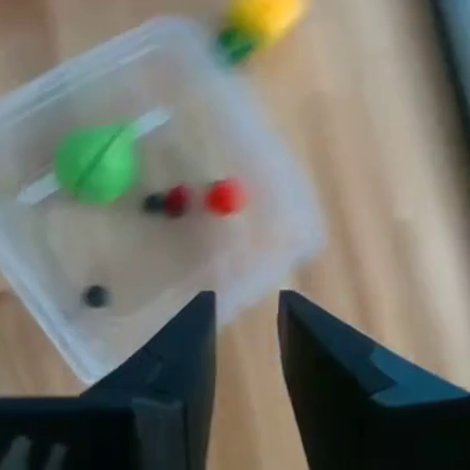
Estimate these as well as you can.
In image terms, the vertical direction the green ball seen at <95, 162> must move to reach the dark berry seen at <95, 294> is down.
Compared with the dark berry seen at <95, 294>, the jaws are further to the right in the image.
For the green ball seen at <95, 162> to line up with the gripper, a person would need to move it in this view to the right.
